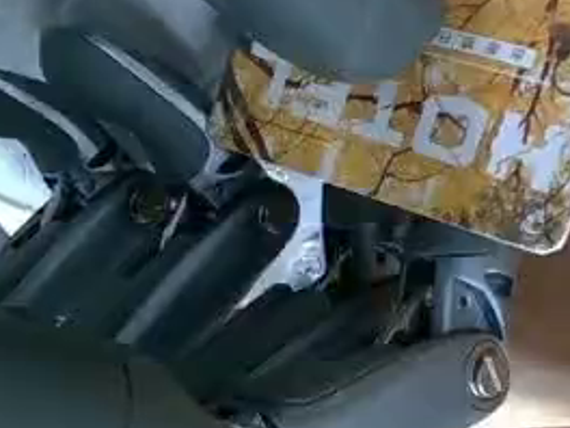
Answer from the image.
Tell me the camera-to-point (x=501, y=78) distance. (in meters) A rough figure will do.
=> 0.12 m
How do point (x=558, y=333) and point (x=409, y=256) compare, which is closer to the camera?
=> point (x=409, y=256)
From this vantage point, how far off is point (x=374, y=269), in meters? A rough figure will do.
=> 0.14 m
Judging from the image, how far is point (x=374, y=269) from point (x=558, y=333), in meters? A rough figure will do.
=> 0.10 m
